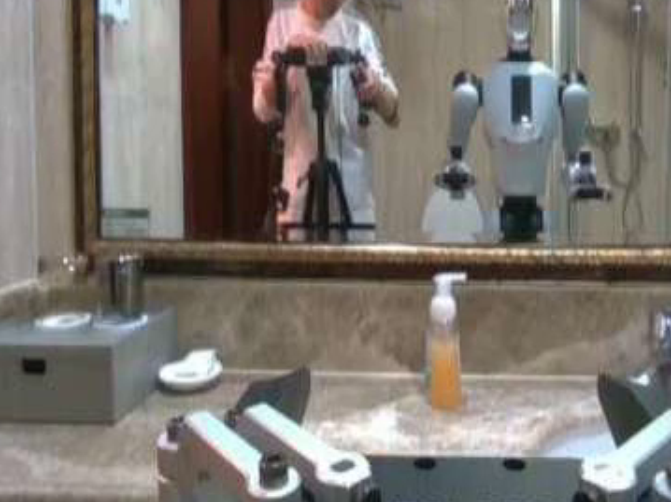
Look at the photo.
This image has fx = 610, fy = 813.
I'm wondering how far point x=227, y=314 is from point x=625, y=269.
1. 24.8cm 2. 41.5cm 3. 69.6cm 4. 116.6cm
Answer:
3. 69.6cm
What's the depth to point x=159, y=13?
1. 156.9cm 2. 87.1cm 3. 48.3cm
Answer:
1. 156.9cm
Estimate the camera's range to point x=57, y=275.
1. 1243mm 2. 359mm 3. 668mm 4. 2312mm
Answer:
1. 1243mm
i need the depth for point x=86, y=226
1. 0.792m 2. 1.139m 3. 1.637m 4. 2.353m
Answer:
2. 1.139m
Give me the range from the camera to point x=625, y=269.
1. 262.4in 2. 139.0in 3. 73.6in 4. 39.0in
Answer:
4. 39.0in
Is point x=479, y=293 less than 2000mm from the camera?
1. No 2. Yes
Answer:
2. Yes
